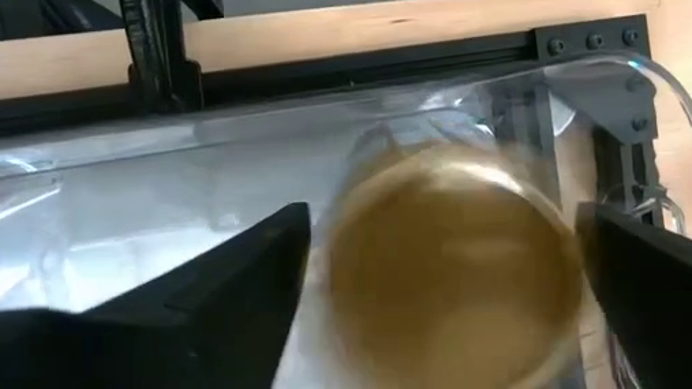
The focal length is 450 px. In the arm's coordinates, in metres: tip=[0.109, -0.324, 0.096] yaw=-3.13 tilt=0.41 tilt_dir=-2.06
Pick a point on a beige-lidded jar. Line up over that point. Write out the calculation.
Beige-lidded jar: pixel (449, 255)
Going straight down, the gripper lands at: (445, 220)
Offset right in the image: about 0.001 m
Offset up in the image: about -0.008 m
Image right, in the arm's axes = (cos(yaw), sin(yaw)) = (cos(-3.13), sin(-3.13)) = (-1.000, -0.012)
Image up, in the arm's axes = (-sin(yaw), cos(yaw)) = (0.012, -1.000)
Move = offset right * image right + offset up * image up = 0.001 * (-1.000, -0.012) + (-0.008) * (0.012, -1.000) = (-0.001, 0.008) m
Goal = tip + move = (0.109, -0.324) + (-0.001, 0.008) = (0.108, -0.316) m
Distance to move = sqrt((-0.001)^2 + 0.008^2) = 0.008 m
Already lined up (within 0.02 m)? 0.008 < 0.02, so yes
